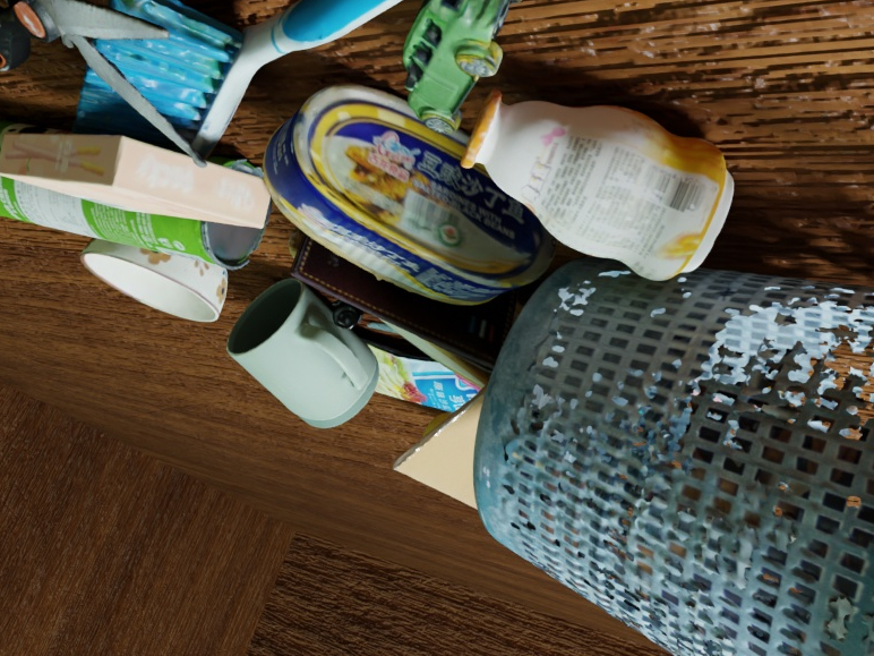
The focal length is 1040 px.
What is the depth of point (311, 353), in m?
0.795
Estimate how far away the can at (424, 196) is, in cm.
51.7
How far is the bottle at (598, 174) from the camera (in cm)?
43.7
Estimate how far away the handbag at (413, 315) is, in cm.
68.7
